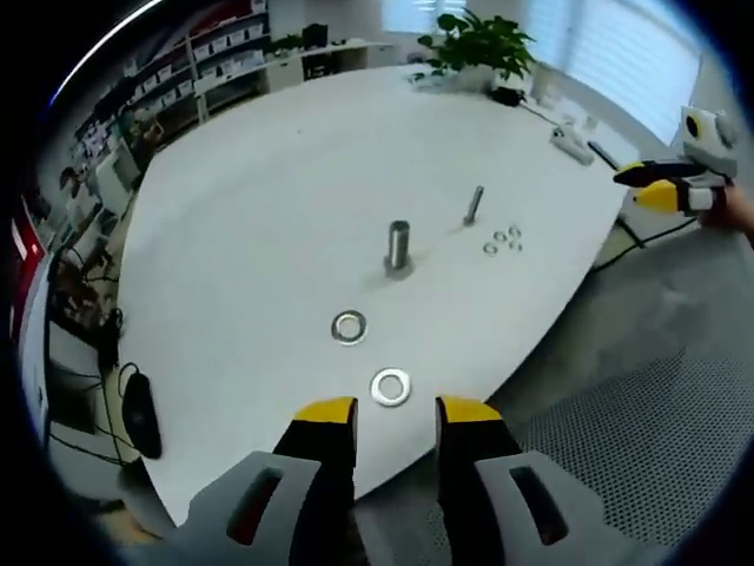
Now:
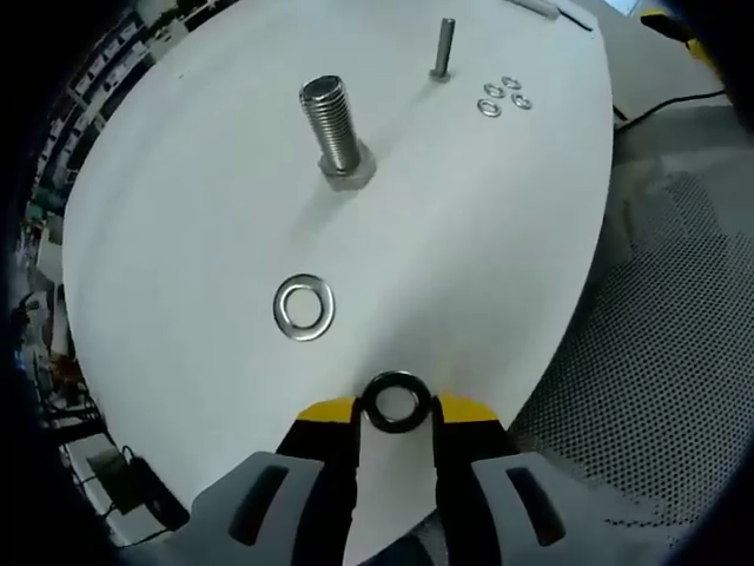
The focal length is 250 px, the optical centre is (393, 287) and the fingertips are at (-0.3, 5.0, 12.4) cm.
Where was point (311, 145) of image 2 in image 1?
[381, 244]
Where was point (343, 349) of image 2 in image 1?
[364, 356]
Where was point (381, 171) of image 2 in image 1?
[416, 273]
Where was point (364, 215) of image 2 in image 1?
[402, 294]
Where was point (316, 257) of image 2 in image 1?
[365, 306]
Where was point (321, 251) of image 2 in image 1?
[369, 304]
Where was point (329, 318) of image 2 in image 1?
[362, 338]
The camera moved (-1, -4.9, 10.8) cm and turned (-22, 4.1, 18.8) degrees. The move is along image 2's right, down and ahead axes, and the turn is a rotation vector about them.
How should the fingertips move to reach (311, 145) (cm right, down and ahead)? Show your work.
Match in image 1: (381, 244)
Lens distortion: too large to triangulate
Depth by eye ≈ 14.4 cm
Right of the camera ≈ -5.6 cm
Down from the camera ≈ -9.6 cm
Offset = (right, down, depth) - fingertips = (-5.6, -9.6, 14.4) - (-0.3, 5.0, 12.4) = (-5.3, -14.6, 2.0) cm
Is that point where the fingertips would close? no
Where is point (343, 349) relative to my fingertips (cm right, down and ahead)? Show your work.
Match in image 1: (364, 356)
Lens distortion: small
With the camera's turn undone = (364, 356) rotated by (22, -4.1, -18.8) degrees = (355, 268)
Disparity in y = 268 - 349 = -81 px
Pixels from centre = 268 - 287 = -19 px
Depth = (focal length * move down - pixels from centre * move ahead) / disparity = (250 * (-4.9) - (-19) * 10.8) / (-81) = (-1225 - (-205.2)) / (-81) = -1019.8 / (-81) = 12.6 cm
Right of the camera = (x - centre x) * depth / focal length = (343 - 393) * 12.6 / 250 = -2.5 cm
Down from the camera = (y - centre y) * depth / focal length = (349 - 287) * 12.6 / 250 = 3.1 cm
Offset = (right, down, depth) - fingertips = (-2.5, 3.1, 12.6) - (-0.3, 5.0, 12.4) = (-2.2, -1.9, 0.2) cm
Is that point where the fingertips would close? no
